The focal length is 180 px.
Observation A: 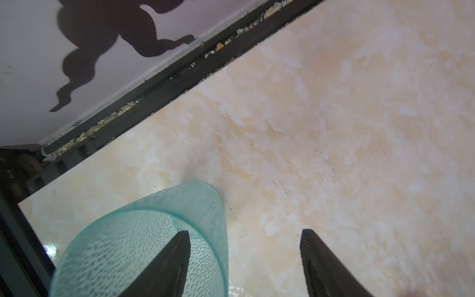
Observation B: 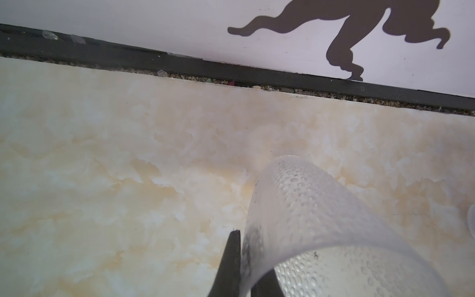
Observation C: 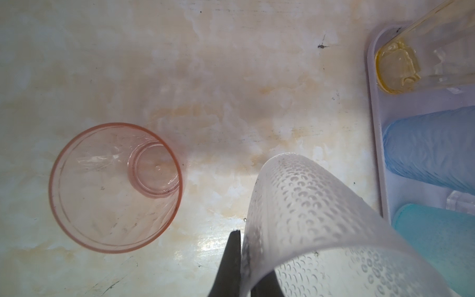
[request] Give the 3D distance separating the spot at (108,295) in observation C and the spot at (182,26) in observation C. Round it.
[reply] The distance is about 10 inches.
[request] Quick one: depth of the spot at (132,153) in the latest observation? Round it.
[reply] Around 7 inches.
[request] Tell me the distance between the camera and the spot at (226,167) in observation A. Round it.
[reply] About 8 inches.
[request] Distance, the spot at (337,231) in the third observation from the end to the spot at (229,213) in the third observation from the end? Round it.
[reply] Estimated: 5 inches.
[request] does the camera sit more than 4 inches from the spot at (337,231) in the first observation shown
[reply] Yep.
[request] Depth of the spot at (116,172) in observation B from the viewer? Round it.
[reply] 6 inches or so.
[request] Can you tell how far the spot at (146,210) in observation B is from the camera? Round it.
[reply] The depth is 6 inches.
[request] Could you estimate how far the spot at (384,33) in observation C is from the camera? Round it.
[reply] 8 inches, roughly.
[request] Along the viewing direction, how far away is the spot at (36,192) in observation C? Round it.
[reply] Somewhere near 7 inches.
